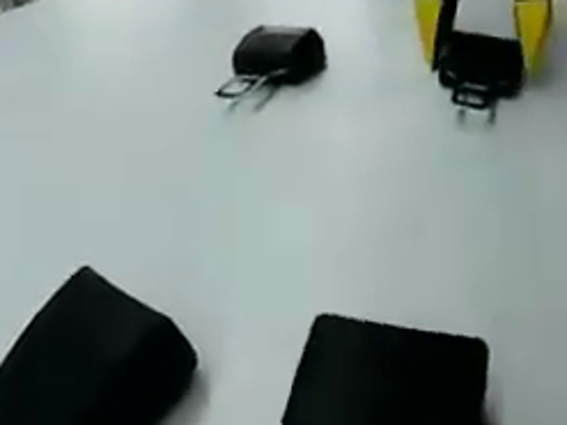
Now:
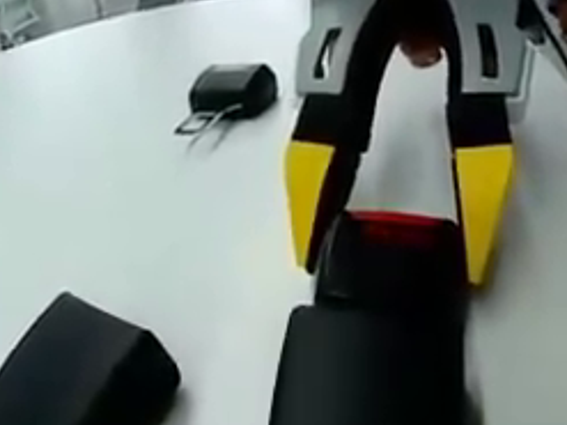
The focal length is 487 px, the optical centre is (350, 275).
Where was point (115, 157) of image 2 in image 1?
[153, 116]
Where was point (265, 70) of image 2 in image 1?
[313, 34]
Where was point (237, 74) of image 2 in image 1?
[284, 37]
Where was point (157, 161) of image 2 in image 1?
[194, 125]
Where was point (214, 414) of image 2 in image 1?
[227, 395]
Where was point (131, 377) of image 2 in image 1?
[144, 364]
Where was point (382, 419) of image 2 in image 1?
out of view
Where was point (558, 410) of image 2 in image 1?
out of view
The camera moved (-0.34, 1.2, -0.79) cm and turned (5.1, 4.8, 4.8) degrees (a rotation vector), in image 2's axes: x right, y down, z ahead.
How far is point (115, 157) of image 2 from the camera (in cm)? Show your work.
In image 1: (153, 116)
Lens distortion: too large to triangulate
Depth by eye ≈ 28.0 cm
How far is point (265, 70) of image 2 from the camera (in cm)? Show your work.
In image 1: (313, 34)
Lens distortion: too large to triangulate
Depth by eye ≈ 30.0 cm
